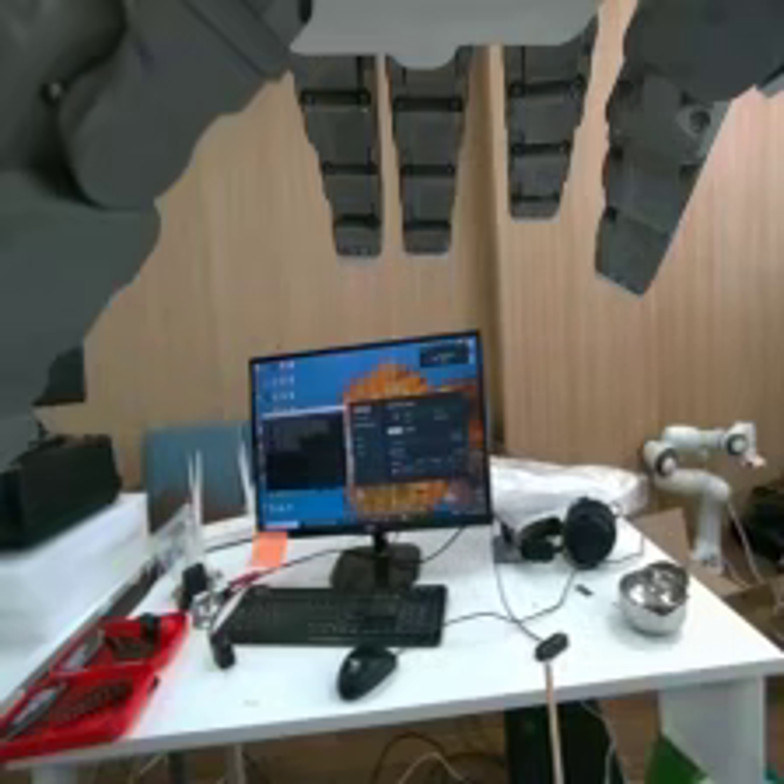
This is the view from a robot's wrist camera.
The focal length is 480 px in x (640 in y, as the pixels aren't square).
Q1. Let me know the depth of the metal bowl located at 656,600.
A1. 31.7 in

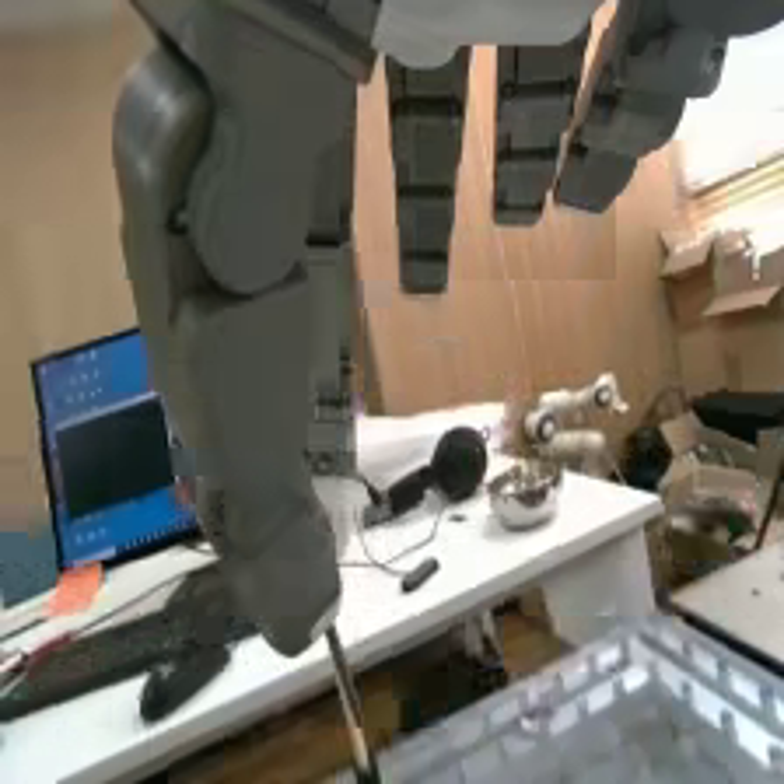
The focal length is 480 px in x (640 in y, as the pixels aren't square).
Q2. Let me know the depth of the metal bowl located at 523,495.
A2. 27.7 in

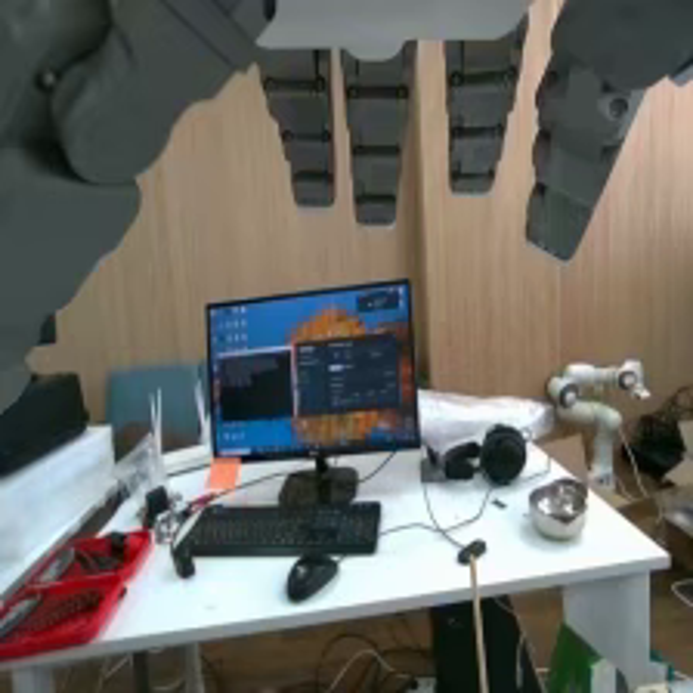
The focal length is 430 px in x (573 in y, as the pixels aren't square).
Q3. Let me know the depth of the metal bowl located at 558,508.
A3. 33.1 in

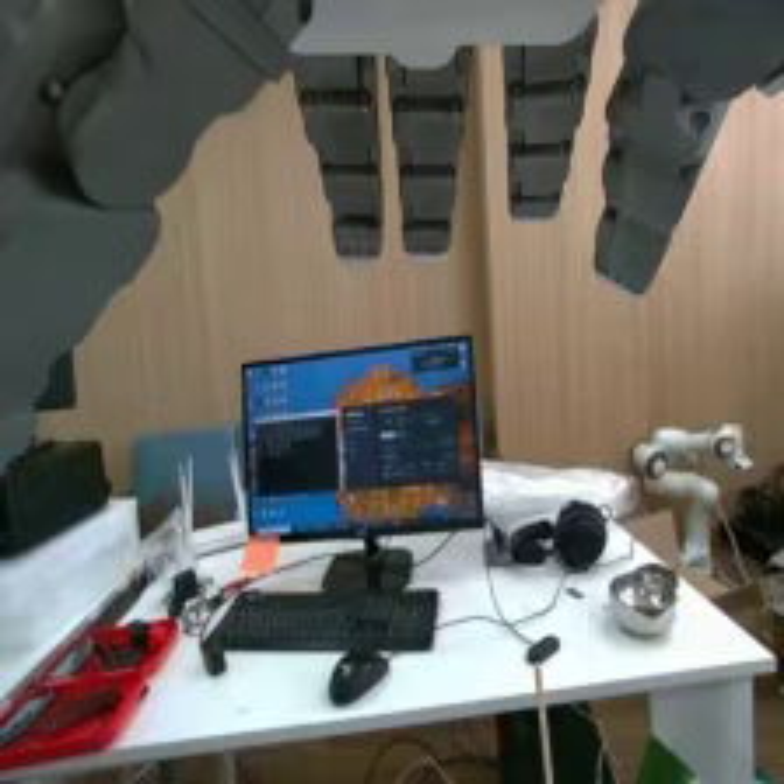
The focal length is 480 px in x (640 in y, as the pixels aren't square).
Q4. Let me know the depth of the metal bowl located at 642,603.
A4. 32.1 in

